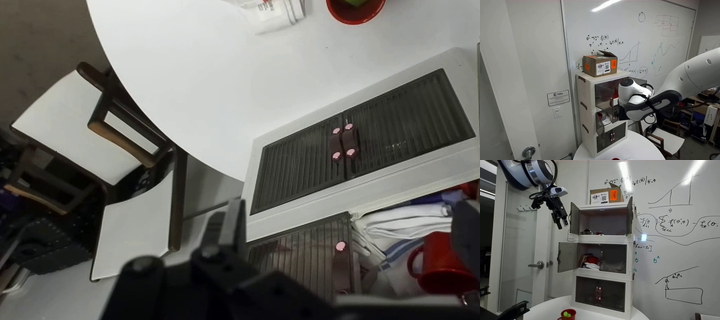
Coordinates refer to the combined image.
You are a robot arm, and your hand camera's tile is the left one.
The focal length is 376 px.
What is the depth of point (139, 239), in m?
1.464
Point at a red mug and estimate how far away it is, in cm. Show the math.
Location: (441, 265)
Endpoints: (424, 242), (454, 294)
Apparent size = √((454 − 424)² + (294 − 242)²) = 60 px
Actual size ≈ 8.6 cm
Distance from the camera = focal length × actual size / apparent size = 376 × 8.6 / 60 = 53.9 cm
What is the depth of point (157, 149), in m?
1.418
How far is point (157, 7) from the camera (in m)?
0.758
